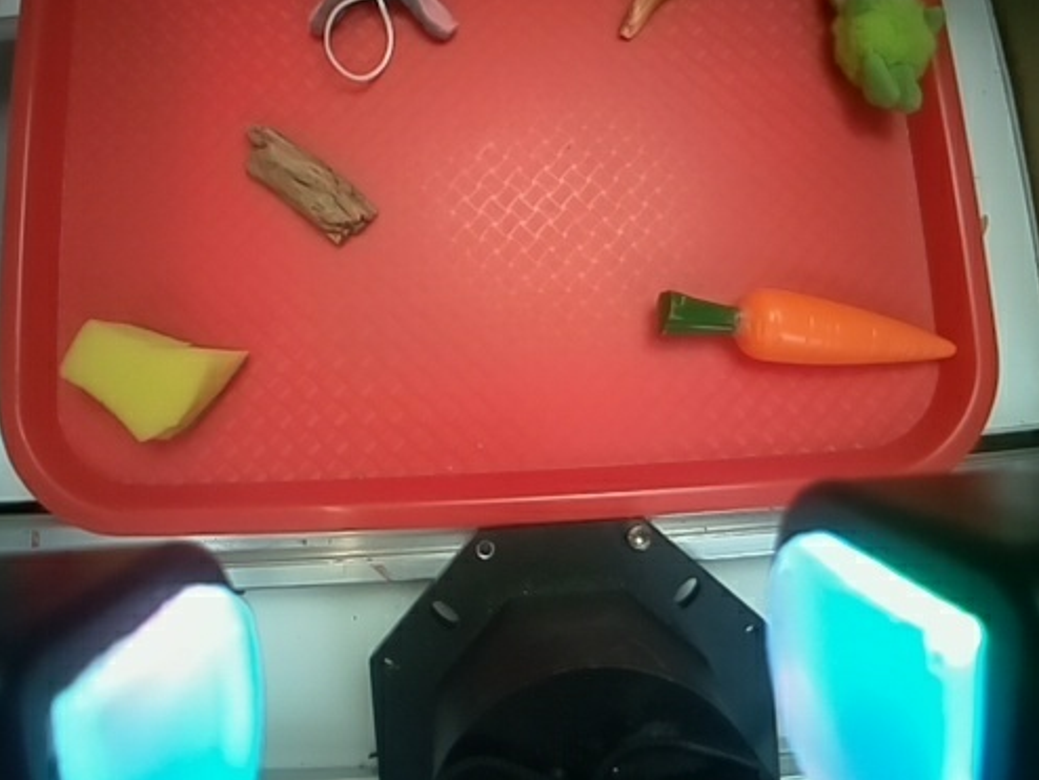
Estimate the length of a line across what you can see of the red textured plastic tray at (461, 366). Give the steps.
True span ~ 41.2 cm
Edges: (9, 200), (965, 156)
Span in pixels = sqrt((965 - 9)**2 + (200 - 156)**2) = 957 px
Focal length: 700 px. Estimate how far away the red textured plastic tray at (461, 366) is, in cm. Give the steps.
Depth = focal length * true span / span in pixels = 700 * 41.2 / 957 = 30.1 cm
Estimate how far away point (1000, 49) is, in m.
0.304
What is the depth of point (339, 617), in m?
0.294
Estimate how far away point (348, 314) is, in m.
0.301
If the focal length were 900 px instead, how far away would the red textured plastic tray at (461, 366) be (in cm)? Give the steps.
Depth = focal length * true span / span in pixels = 900 * 41.2 / 957 = 38.7 cm
